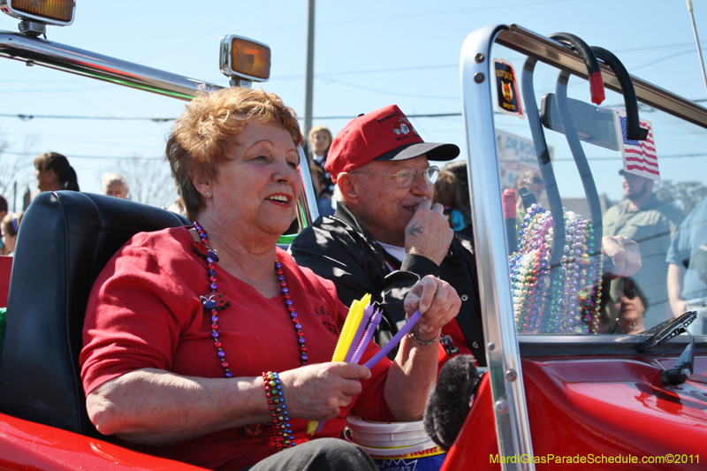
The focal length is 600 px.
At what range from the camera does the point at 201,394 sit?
4.25 ft

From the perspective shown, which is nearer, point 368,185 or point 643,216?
point 643,216

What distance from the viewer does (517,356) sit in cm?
103

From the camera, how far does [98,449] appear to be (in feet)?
3.92

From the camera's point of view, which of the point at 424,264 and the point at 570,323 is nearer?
the point at 570,323

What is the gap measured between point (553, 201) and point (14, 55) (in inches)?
66.2

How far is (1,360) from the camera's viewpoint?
1.48 m

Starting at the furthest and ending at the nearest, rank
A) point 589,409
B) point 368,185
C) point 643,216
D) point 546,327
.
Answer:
point 368,185, point 643,216, point 546,327, point 589,409

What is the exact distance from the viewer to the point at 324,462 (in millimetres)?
1121

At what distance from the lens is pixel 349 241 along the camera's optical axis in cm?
225

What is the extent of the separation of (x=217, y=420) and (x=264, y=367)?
8.8 inches

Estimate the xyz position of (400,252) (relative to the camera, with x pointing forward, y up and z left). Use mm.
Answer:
(2438, -68, -191)

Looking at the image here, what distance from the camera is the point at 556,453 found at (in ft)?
3.33

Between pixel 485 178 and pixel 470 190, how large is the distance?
4 cm

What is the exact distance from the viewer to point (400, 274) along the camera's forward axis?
2033mm

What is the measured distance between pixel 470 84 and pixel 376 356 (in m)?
0.68

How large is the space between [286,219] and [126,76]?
0.91 m

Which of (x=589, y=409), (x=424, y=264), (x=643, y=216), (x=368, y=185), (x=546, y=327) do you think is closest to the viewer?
(x=589, y=409)

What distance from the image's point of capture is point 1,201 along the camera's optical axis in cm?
634

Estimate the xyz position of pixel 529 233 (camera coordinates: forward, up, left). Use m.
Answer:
(1.33, 0.00, -0.39)

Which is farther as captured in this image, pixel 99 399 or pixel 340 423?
pixel 340 423

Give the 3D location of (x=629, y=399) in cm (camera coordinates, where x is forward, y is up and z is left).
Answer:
(108, -30, -50)

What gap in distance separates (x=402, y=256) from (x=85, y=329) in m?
1.33
